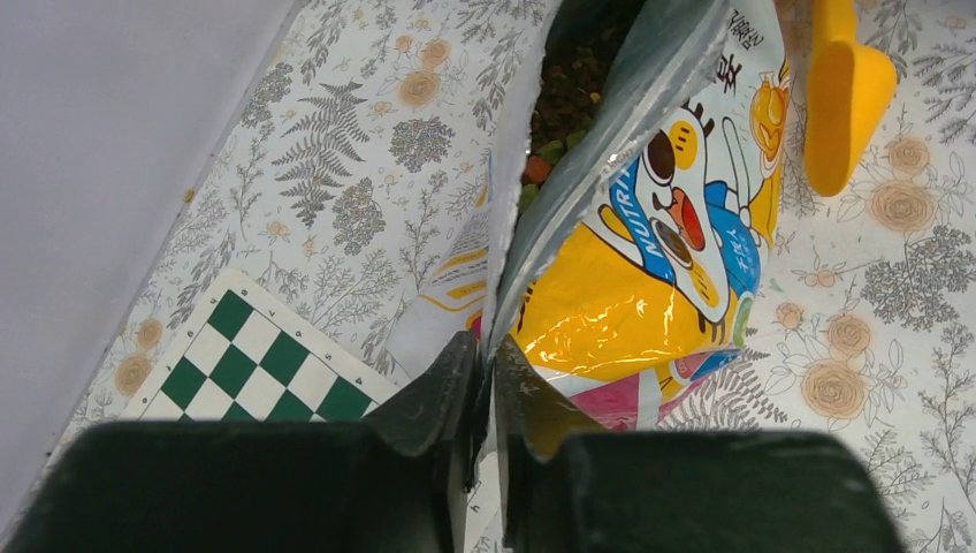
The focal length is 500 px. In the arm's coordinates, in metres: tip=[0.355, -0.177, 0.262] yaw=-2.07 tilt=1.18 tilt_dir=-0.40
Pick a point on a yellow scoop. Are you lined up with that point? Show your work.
Yellow scoop: at (852, 69)
Going straight down, the gripper lands at: (561, 398)
Gap right in the picture ≈ 0.213 m
Gap up in the picture ≈ 0.212 m
Picture right, in the arm's axes = (cos(yaw), sin(yaw)) = (cos(-2.07), sin(-2.07)) = (-0.479, -0.878)
Picture up, in the arm's axes = (-sin(yaw), cos(yaw)) = (0.878, -0.479)
Move = gap right × picture right + gap up × picture up = 0.213 × (-0.479, -0.878) + 0.212 × (0.878, -0.479) = (0.084, -0.289) m
Target = tip + move = (0.355, -0.177) + (0.084, -0.289) = (0.439, -0.466) m
Distance to move = √(0.084² + (-0.289)²) = 0.301 m
Lined up (within 0.02 m)? 0.301 ≥ 0.02, so no
